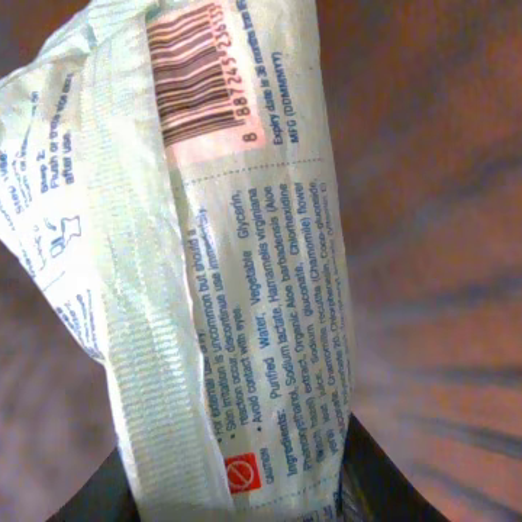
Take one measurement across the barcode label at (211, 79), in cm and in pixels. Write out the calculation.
Real size ≈ 1.6 cm
Opposite edges: (156, 90), (247, 73)
Size in pixels = sqrt((247 - 156)^2 + (90 - 73)^2) = 93 px
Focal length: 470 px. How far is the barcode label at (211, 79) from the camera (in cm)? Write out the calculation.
Distance from the camera = focal length * real size / size in pixels = 470 * 1.6 / 93 = 8.1 cm
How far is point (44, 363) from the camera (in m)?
0.290
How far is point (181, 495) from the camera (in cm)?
6.9
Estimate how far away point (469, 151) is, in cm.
36.0
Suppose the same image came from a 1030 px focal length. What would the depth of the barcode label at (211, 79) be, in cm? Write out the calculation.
Distance from the camera = focal length * real size / size in pixels = 1030 * 1.6 / 93 = 17.7 cm
